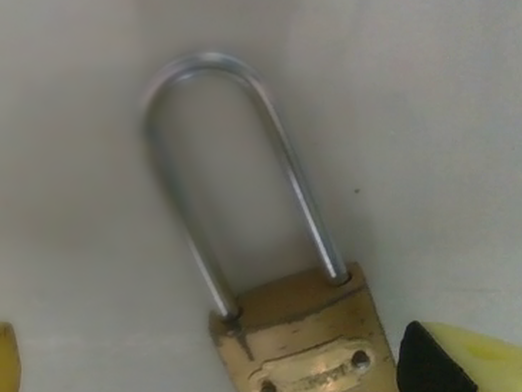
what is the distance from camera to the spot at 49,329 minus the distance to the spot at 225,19 0.022 m
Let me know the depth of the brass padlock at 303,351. 0.104 m
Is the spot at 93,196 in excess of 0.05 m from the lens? yes
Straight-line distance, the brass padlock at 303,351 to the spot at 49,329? 0.051 m
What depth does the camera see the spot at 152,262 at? 0.108 m
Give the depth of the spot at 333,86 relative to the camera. 0.097 m
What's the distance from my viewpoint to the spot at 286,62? 0.095 m
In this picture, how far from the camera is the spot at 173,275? 0.110 m
